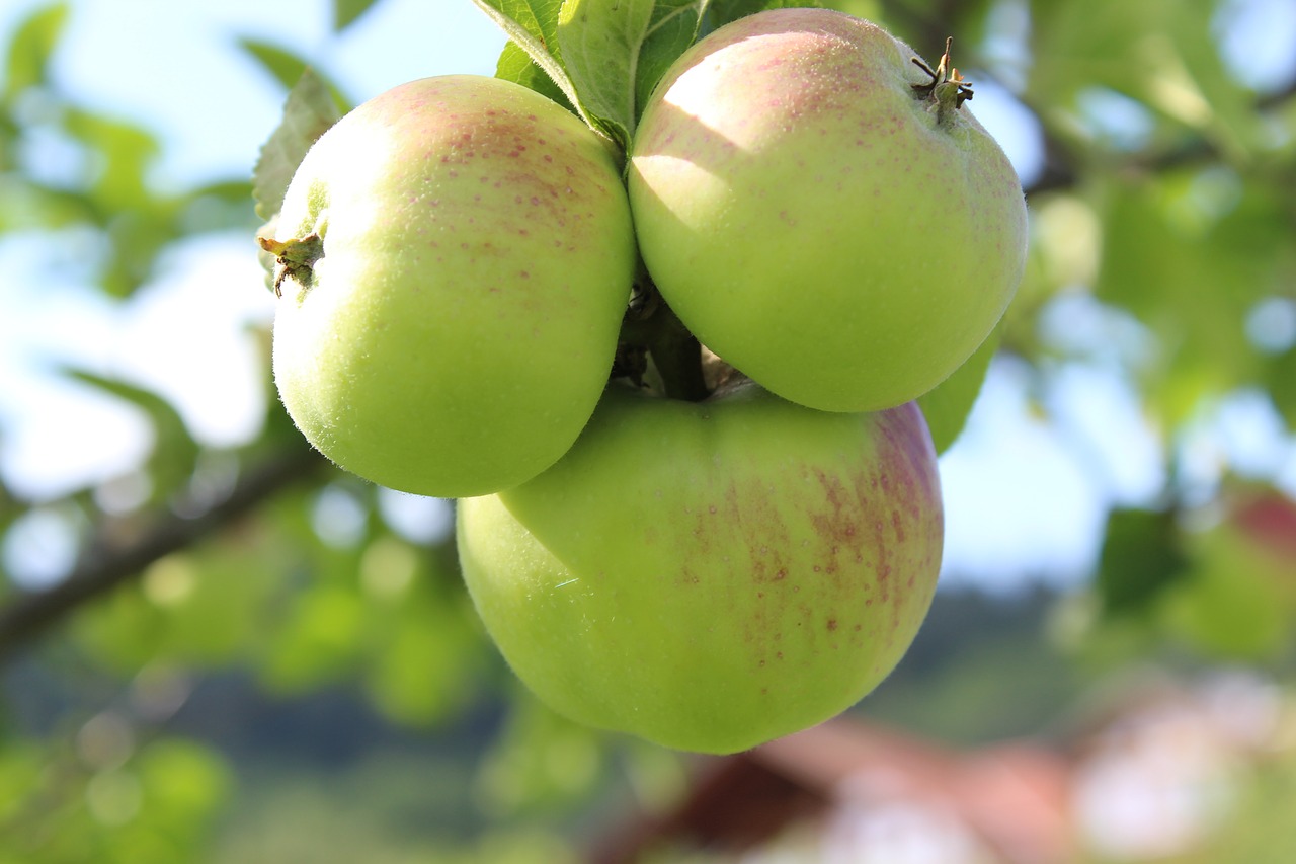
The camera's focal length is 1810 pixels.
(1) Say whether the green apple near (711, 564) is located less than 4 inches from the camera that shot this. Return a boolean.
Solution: false
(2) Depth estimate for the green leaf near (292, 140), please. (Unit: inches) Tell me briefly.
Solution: It's 11.0 inches away.
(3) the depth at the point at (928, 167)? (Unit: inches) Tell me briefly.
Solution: The point at (928, 167) sits about 9.2 inches away.
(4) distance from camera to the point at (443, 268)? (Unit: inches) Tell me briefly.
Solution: Somewhere near 9.2 inches.
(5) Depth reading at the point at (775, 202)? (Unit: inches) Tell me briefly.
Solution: 9.2 inches, roughly.
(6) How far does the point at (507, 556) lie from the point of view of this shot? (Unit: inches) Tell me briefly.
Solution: 10.5 inches from the camera.
